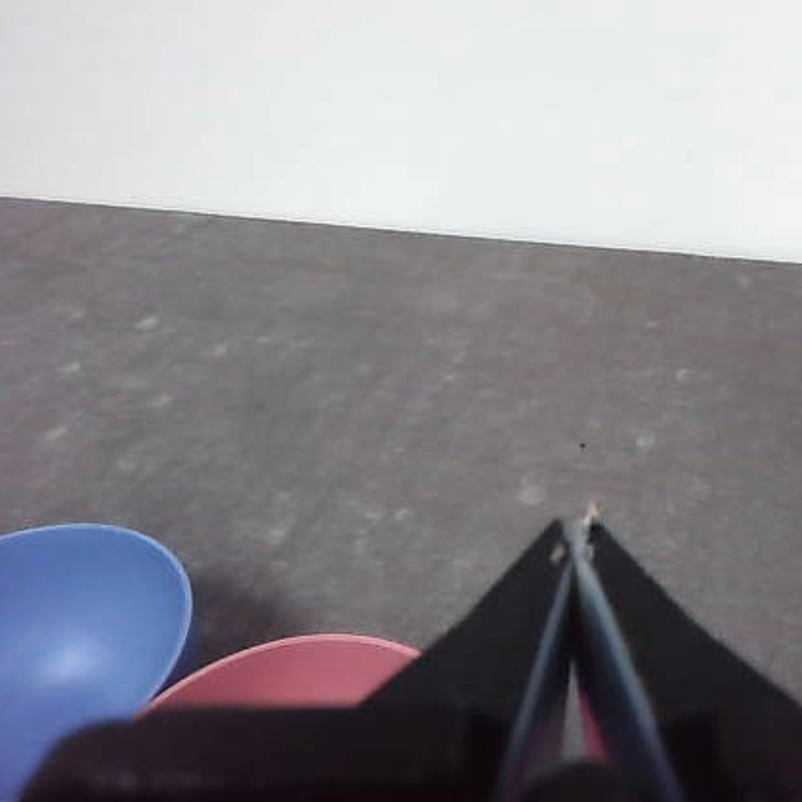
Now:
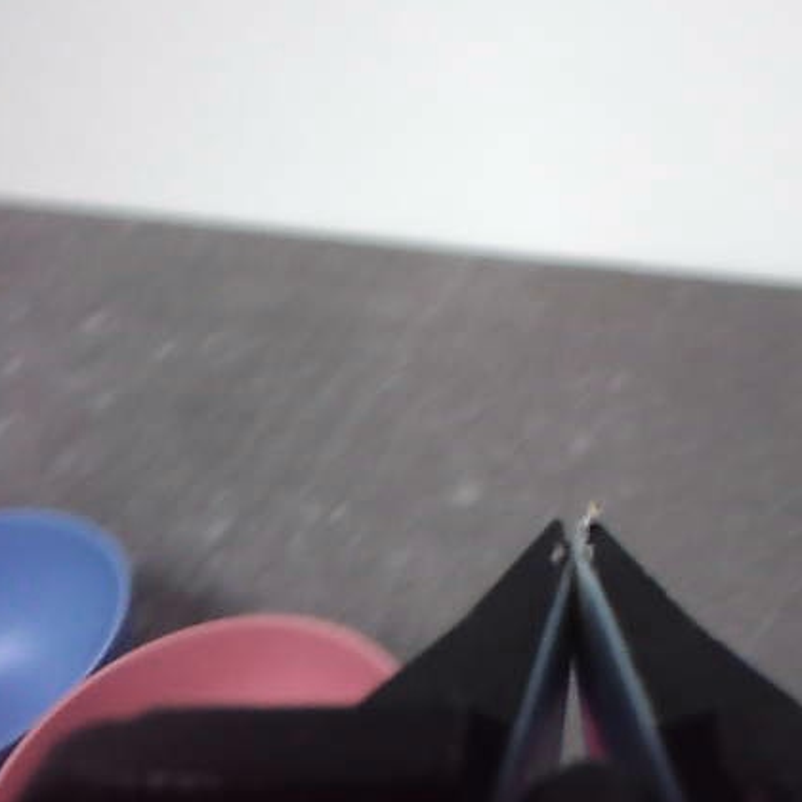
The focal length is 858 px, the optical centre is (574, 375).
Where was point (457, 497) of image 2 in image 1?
[521, 498]
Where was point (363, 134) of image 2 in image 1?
[414, 125]
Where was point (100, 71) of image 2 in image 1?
[150, 68]
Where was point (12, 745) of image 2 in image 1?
hidden
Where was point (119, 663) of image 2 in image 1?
[192, 677]
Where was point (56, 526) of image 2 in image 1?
[118, 534]
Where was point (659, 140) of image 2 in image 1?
[720, 121]
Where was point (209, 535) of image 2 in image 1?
[270, 539]
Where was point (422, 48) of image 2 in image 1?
[474, 34]
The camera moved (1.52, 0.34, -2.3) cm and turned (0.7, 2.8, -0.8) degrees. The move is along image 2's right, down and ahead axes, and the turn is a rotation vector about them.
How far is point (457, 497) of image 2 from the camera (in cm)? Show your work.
Match in image 1: (521, 498)
Lens distortion: small
With the camera's turn undone = (521, 498) rotated by (-0.7, -2.8, 0.8) degrees = (477, 508)
Parallax in x = 477 − 457 = 20 px
Pixels from centre = 477 − 574 = -97 px
Depth = (focal length × move right − pixels from centre × move ahead) / parallax = (858 × 1.52 − (-97) × (-2.3)) / 20 = (1304.16 − 223.1) / 20 = 1081.06 / 20 = 54.1 cm
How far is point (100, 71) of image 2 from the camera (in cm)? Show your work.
Match in image 1: (150, 68)
Lens distortion: small
With the camera's turn undone = (150, 68) rotated by (-0.7, -2.8, 0.8) degrees = (103, 66)
Parallax in y = 66 − 71 = -5 px, too small to triangulate
Depth ≈ 79.5 cm
